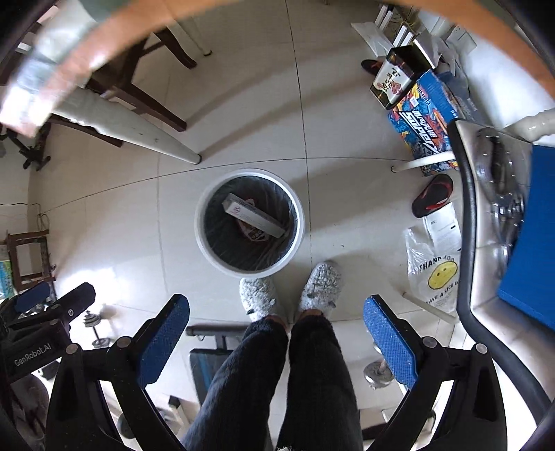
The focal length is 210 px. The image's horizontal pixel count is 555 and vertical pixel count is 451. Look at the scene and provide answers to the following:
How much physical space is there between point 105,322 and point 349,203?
1397mm

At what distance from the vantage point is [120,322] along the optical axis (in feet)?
2.82

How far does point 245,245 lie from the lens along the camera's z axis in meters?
0.63

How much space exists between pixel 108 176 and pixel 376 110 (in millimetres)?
1244

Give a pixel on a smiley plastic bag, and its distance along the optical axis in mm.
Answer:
(437, 277), 591 mm

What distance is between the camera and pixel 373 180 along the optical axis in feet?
2.25

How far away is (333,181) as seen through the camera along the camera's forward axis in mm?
701

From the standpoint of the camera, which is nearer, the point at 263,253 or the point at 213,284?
the point at 263,253

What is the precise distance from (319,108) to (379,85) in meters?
0.26

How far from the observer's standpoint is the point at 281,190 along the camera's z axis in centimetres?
47.7

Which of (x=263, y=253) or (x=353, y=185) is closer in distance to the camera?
(x=263, y=253)

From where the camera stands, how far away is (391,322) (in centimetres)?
8.3

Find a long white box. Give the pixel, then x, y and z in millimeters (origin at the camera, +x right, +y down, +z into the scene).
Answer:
(253, 215), at (-63, -55, 569)

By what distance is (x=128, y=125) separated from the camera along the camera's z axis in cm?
33.1

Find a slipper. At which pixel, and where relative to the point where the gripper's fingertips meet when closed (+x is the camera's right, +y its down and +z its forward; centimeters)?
(432, 195), offset (58.7, -18.9, 51.2)

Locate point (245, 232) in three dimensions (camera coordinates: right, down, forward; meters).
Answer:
(-0.099, -0.013, 0.686)

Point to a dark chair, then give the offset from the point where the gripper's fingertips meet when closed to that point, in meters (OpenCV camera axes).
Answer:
(143,100), offset (-0.398, -0.439, 0.319)

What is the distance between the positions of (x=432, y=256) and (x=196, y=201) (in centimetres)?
87.9

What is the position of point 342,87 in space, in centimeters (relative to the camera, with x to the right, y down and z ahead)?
(25.7, -57.9, 65.9)

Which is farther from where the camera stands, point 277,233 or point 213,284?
point 213,284

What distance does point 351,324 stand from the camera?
2.425ft
